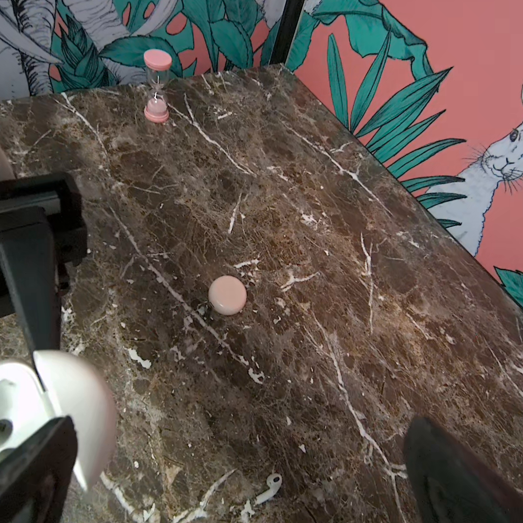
Set the gripper width for the small pink round case at (227, 294): how wide is it (m)? Roughly is fine. Use a full sentence.
A grasp on the small pink round case at (227, 294) requires a jaw opening of about 0.05 meters.

Distance of the small pink round case at (227, 294) from the lens (m)? Roughly is fine. Use a full sentence.
From the look of it, the small pink round case at (227, 294) is 0.42 meters from the camera.

